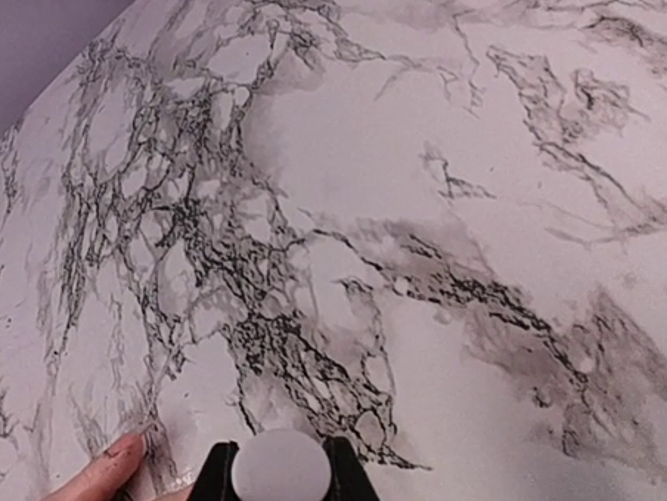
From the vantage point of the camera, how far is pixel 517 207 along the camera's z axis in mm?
162

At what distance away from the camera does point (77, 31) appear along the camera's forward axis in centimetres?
49.2

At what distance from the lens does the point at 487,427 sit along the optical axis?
135 millimetres

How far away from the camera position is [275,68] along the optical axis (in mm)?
265

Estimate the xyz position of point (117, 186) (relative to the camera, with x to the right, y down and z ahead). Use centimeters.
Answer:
(-13.1, -3.8, 28.9)

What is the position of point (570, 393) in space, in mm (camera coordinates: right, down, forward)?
(66, 40, 128)

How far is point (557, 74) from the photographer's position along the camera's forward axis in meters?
0.176

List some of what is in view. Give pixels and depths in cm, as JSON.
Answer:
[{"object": "nails", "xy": [126, 448], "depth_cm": 16.9}, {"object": "round white cap", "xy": [281, 475], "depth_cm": 7.9}]

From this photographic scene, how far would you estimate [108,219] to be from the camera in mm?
276

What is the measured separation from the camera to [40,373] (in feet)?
0.793

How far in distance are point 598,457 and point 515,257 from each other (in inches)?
2.61

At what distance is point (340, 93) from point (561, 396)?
16.2 cm

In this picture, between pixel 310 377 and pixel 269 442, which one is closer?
pixel 269 442

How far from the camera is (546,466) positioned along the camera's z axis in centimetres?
12.2

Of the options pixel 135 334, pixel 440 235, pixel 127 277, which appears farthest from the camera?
pixel 127 277

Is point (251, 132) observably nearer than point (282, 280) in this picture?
No

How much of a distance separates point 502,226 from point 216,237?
0.125 meters

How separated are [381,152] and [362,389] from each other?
9.4cm
